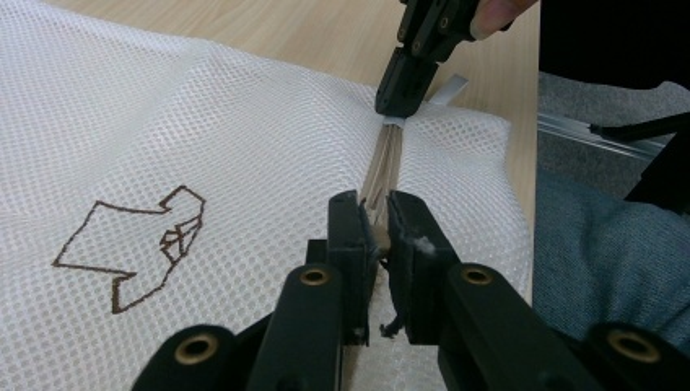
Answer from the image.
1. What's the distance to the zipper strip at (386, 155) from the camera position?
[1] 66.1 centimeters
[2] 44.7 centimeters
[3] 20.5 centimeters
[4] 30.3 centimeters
3
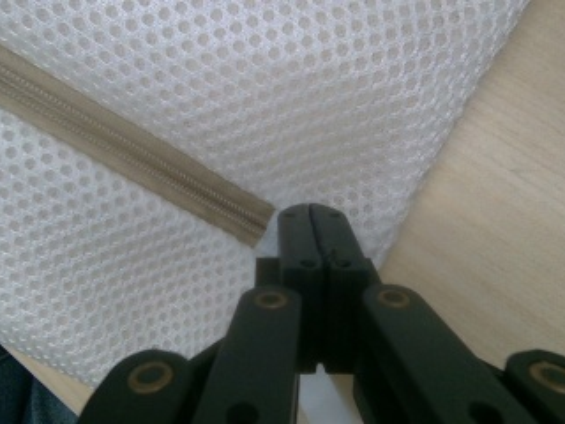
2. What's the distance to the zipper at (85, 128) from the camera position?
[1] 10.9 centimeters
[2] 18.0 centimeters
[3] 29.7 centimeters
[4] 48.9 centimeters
1
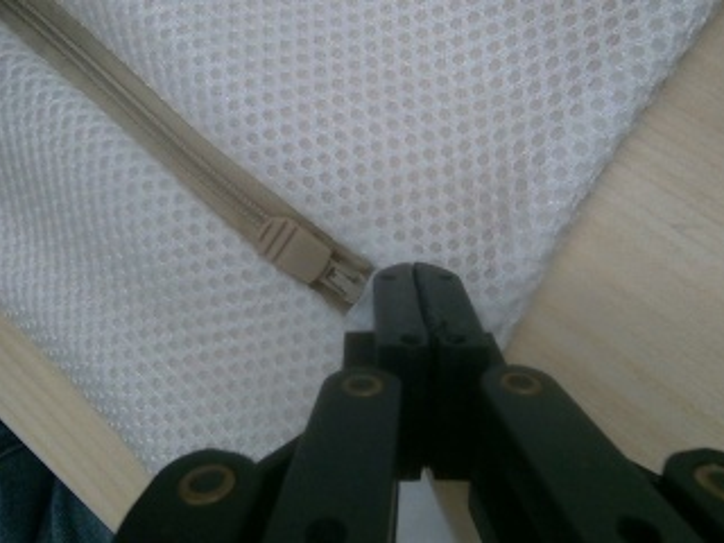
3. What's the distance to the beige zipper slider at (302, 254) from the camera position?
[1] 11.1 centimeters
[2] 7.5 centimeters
1
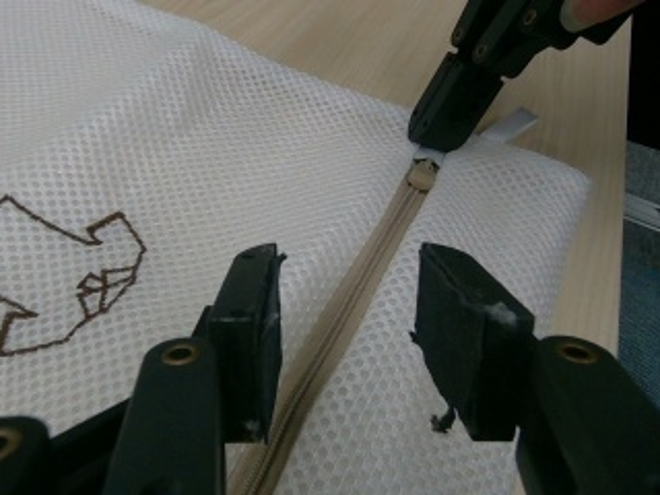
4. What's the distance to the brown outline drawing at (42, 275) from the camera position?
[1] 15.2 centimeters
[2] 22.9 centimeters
1
